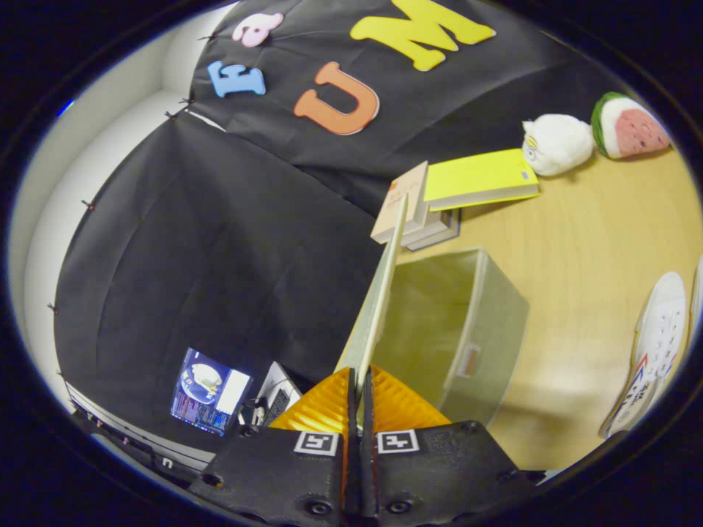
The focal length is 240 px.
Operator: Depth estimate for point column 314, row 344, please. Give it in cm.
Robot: 104.2 cm
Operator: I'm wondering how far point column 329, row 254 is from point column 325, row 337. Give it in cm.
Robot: 44.4 cm
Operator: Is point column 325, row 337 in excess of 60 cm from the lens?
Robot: Yep
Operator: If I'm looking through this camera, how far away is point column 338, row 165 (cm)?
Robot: 94.5 cm
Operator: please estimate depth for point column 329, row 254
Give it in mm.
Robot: 1071 mm
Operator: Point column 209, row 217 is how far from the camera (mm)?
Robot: 911 mm
